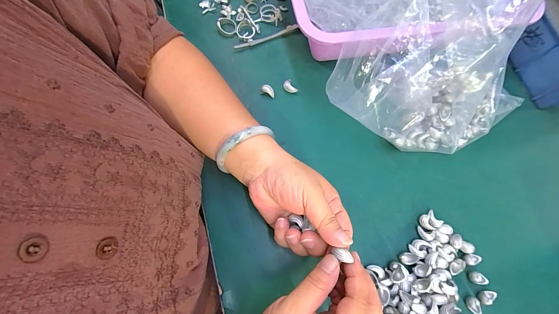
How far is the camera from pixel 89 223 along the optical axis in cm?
16.4

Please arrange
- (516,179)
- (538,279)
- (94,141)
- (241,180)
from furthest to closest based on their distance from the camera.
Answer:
(516,179) → (538,279) → (241,180) → (94,141)

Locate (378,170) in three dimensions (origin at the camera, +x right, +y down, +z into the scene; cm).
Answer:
(12.4, 1.7, 32.9)

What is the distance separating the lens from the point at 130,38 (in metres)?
0.233

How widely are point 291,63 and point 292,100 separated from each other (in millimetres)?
56

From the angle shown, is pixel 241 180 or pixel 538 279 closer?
pixel 241 180

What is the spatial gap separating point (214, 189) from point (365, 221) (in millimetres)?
182

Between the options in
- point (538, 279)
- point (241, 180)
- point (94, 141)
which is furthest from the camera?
point (538, 279)

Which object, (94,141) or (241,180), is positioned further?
(241,180)

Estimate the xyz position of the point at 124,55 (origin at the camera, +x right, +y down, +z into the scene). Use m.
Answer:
(-0.136, -0.090, 0.232)

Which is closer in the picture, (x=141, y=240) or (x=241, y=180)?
(x=141, y=240)

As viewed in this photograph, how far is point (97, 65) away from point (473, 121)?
1.359ft

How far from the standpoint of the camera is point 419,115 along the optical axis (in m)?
0.328

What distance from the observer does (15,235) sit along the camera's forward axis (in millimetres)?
139

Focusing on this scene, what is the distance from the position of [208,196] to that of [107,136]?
0.144 metres

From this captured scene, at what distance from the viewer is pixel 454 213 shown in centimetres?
32.0

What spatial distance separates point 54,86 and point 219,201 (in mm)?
186

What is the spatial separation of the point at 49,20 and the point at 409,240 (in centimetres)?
37.5

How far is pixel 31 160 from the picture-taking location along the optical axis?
0.146 m

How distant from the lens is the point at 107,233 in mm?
171

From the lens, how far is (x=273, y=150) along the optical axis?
0.841 feet

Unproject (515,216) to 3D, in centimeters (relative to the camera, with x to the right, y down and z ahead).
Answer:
(29.3, 7.4, 32.7)

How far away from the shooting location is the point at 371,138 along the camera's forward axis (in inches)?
13.29
